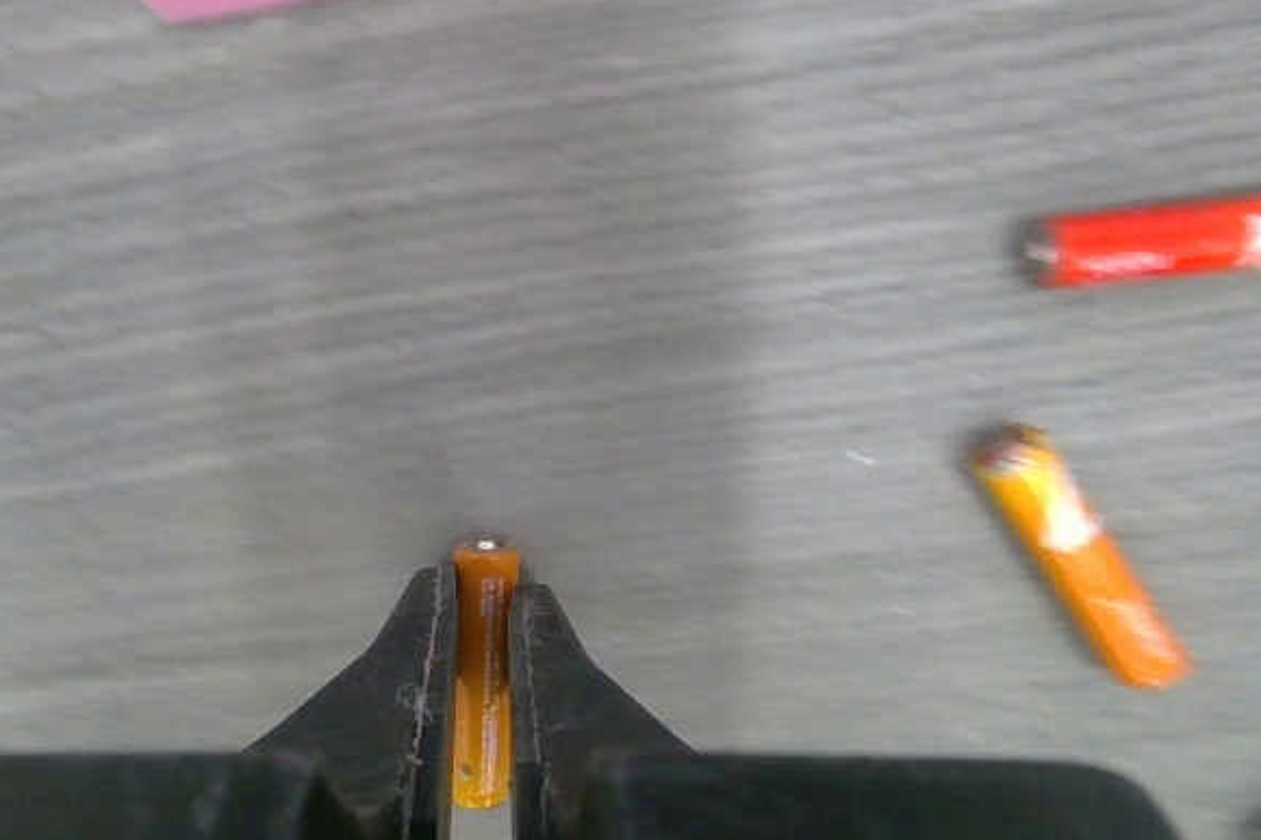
1. Next: overall length of the glossy orange battery located at x=1019, y=467.
(1) 5 cm (2) 2 cm
(1) 5 cm
